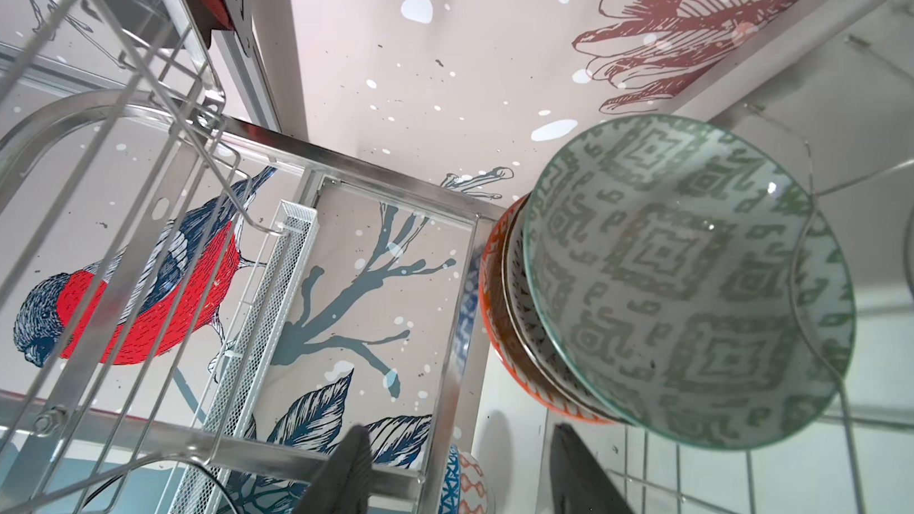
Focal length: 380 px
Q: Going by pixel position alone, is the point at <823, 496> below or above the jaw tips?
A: Below
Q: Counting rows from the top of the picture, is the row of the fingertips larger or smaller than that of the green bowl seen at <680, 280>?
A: Larger
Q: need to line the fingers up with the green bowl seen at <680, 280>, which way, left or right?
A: Right
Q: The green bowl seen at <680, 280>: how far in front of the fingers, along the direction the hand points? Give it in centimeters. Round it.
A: 9 centimeters
